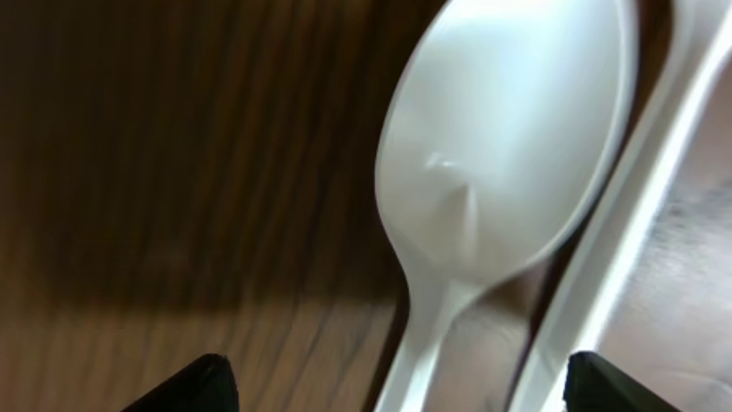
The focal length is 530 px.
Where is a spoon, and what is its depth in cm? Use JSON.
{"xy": [505, 119], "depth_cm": 9.8}
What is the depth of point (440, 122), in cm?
9.9
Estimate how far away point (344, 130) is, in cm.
10.1
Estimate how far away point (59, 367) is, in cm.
12.2
